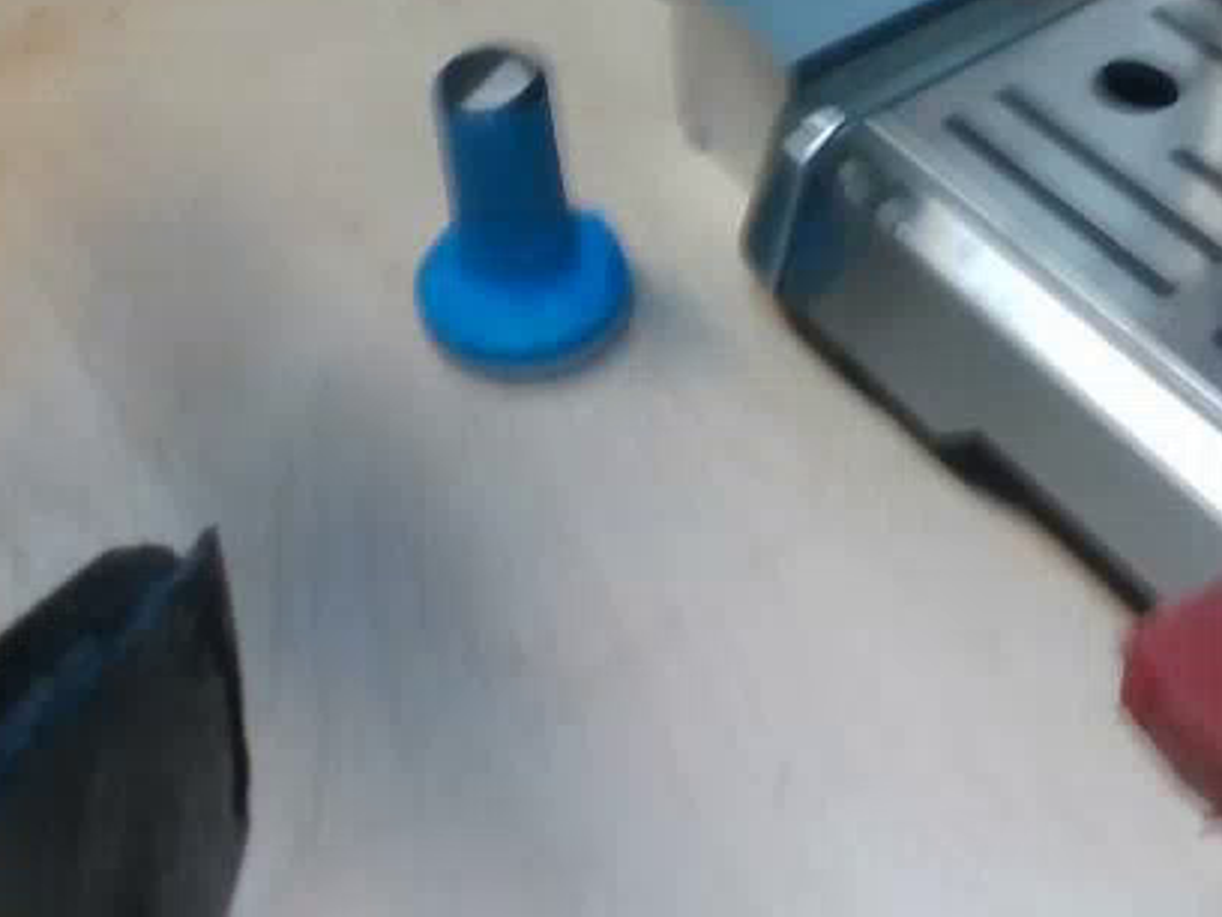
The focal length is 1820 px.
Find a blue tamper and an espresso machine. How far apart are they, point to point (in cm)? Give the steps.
Blue tamper: pixel (525, 289), depth ≈ 41.5 cm
Espresso machine: pixel (1184, 109), depth ≈ 39.6 cm
Offset in the image plane ≈ 15.0 cm
Depth offset = 41.5 − 39.6 = 1.9 cm
Straight-line distance = √(offset in the image plane² + depth offset²) = √(15.0² + 1.9²) = 15.1 cm
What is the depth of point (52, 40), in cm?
51.9
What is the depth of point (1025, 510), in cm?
39.0
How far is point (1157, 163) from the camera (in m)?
0.38
